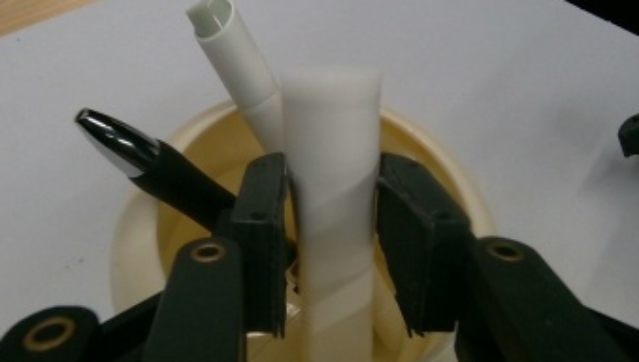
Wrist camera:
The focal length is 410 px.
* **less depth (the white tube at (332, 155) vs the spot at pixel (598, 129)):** The white tube at (332, 155).
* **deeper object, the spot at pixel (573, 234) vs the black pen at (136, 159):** The spot at pixel (573, 234).
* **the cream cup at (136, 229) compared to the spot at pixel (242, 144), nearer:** The cream cup at (136, 229).
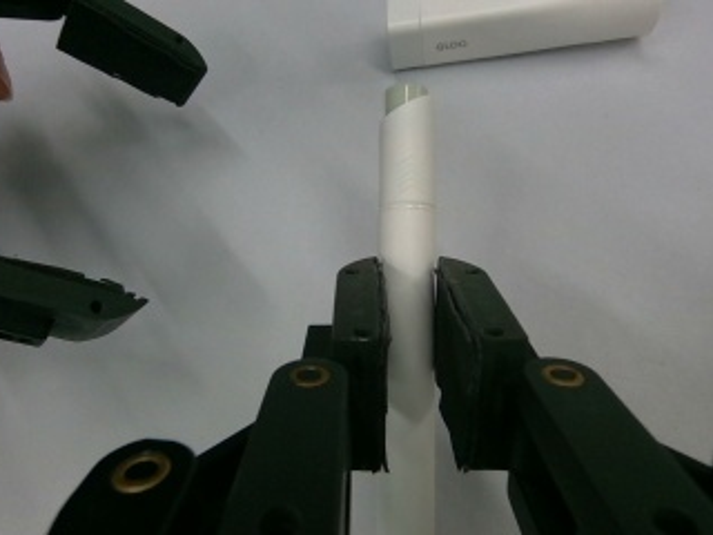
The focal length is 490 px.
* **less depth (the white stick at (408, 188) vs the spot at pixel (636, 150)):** The white stick at (408, 188).
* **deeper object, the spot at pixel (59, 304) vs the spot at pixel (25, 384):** The spot at pixel (25, 384).
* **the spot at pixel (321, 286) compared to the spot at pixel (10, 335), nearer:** The spot at pixel (10, 335).
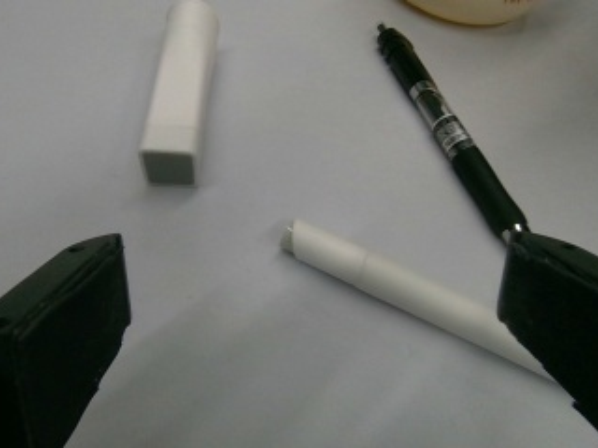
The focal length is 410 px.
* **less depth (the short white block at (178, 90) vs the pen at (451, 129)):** The short white block.
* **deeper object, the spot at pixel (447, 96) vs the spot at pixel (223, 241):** The spot at pixel (447, 96).
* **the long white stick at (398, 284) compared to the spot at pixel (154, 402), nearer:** The spot at pixel (154, 402).
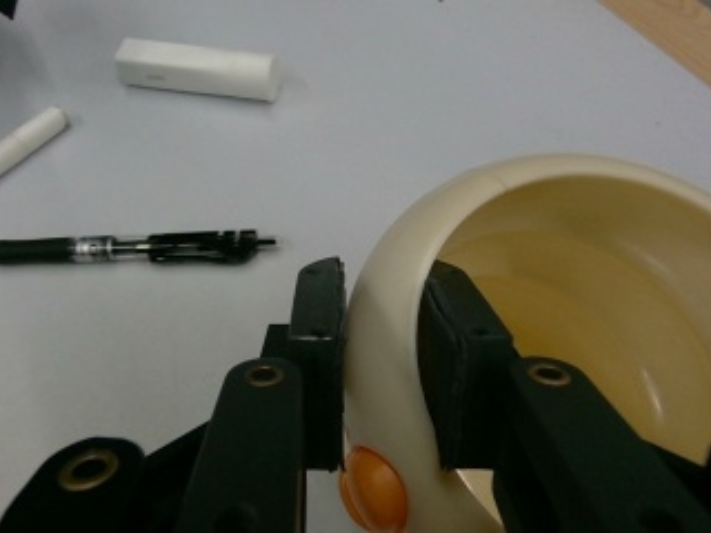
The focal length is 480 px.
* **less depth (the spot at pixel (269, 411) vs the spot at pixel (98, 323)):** The spot at pixel (269, 411).
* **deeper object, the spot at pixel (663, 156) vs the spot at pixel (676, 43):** The spot at pixel (676, 43).
